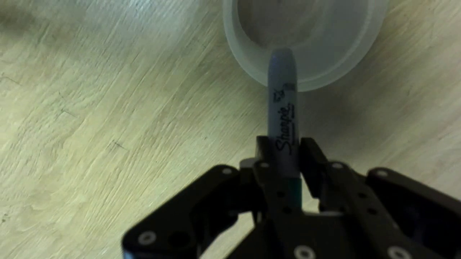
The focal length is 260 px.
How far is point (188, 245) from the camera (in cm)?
8.6
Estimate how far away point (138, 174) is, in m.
0.330
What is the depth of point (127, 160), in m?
0.319
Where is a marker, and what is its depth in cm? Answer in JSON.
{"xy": [282, 77], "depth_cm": 17.6}
